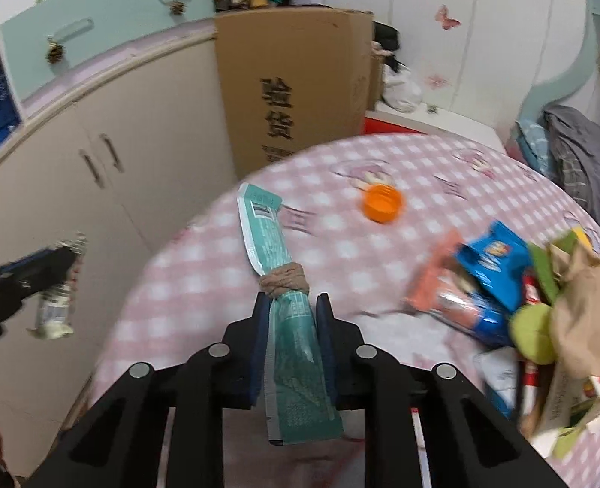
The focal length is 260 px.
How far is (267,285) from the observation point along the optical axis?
126mm

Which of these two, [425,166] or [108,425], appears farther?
[425,166]

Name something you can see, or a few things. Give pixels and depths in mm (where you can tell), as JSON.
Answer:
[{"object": "pink checked counter", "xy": [335, 246], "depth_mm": 166}, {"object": "long teal sachet", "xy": [287, 319], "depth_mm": 113}, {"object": "brown band", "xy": [285, 281]}, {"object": "tan cloth pouch", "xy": [588, 310]}, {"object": "orange bottle cap", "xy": [383, 203], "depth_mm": 177}]

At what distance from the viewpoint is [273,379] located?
9.6cm

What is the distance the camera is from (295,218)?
181 millimetres

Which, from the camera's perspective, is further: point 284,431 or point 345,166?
point 345,166

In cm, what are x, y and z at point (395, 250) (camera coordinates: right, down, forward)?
(6.1, 0.4, 16.4)

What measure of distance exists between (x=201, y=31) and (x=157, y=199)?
2.073ft

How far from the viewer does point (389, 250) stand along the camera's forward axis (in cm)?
16.4

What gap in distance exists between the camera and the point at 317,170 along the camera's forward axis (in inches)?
8.43

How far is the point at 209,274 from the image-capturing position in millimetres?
152

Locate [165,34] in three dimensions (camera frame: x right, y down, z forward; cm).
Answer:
(-42.2, -65.9, 55.5)

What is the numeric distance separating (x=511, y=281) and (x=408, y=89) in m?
1.13

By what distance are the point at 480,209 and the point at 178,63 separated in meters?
0.81

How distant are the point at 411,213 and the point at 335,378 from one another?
0.15 m

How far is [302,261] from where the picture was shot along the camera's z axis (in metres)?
0.16

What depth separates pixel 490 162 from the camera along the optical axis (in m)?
0.24

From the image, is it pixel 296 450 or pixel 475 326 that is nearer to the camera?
pixel 296 450
